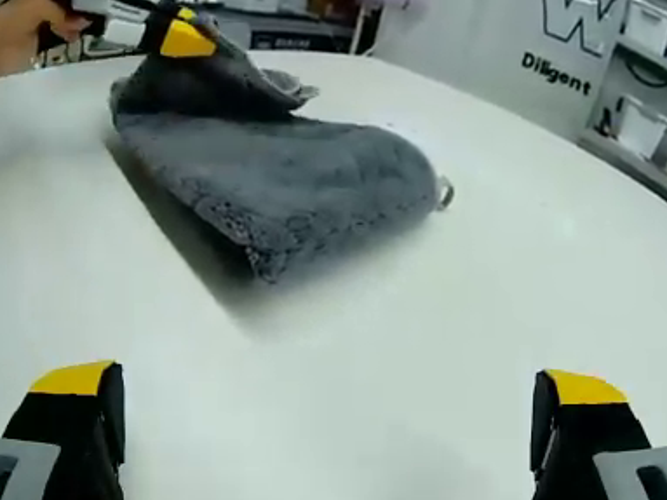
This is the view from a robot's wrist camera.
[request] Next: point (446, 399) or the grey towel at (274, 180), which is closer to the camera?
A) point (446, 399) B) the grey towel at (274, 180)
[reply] A
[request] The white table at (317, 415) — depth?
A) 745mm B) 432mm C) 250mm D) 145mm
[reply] D
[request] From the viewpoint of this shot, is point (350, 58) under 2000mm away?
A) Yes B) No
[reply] A
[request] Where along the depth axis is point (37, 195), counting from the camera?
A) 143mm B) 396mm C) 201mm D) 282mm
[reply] C
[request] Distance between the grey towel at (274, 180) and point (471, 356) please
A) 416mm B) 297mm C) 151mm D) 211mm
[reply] C
